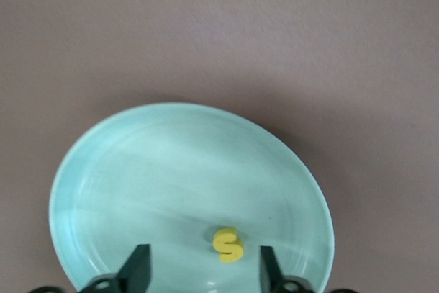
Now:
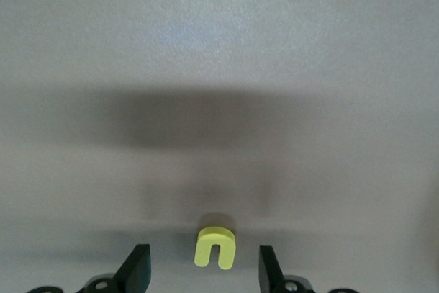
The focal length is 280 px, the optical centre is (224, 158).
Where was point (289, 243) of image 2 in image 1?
out of view
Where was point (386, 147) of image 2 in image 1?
[6, 106]
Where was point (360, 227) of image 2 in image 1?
out of view
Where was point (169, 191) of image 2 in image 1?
out of view
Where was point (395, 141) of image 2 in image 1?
[12, 102]
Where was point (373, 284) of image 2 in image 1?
[19, 217]
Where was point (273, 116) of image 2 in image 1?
out of view
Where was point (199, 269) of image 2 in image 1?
out of view
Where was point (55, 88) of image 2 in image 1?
out of view
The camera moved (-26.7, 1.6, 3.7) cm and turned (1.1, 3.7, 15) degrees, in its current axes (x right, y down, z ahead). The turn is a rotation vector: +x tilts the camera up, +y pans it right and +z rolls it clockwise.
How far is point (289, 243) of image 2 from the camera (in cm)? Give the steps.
In image 1: out of view, so can't triangulate
Estimated depth ≈ 17.2 cm
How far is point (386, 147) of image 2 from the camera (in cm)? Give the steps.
In image 1: (6, 106)
Lens distortion: small
With the camera's turn undone = (6, 106) rotated by (-1.1, -3.7, -15) degrees = (-30, 172)
Parallax in x = -30 − 386 = -416 px
Pixels from centre = -30 − 224 = -254 px
Depth = (focal length × move right − pixels from centre × move ahead) ÷ parallax = (280 × (-26.7) − (-254) × 3.7) ÷ (-416) = (-7476 − (-939.8)) ÷ (-416) = -6536.2 ÷ (-416) = 15.7 cm
